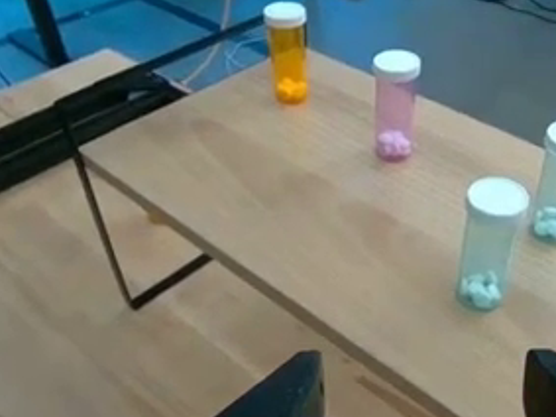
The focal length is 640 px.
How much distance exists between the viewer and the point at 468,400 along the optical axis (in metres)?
0.255

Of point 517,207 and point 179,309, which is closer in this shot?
point 517,207

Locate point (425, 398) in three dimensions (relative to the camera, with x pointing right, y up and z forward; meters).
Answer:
(0.063, -0.081, 0.261)

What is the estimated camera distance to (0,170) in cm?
67.4

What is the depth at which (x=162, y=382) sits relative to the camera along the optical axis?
465mm

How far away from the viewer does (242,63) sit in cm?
266.6

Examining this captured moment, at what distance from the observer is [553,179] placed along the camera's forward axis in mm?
306

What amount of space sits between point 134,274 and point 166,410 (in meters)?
0.143

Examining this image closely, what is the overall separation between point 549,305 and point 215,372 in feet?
0.848

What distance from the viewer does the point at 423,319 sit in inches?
11.53

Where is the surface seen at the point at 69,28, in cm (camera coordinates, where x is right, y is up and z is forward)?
(-90.2, 78.8, 306.5)

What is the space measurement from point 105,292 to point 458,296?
333 mm

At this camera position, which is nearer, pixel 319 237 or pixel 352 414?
pixel 319 237

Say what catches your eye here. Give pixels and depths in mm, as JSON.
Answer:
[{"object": "orange bottle", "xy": [289, 54], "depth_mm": 438}]

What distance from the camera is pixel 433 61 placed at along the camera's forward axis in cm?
262.7

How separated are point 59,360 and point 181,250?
137 mm

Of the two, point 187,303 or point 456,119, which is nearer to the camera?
point 456,119

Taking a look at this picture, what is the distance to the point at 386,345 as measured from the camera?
0.282 m
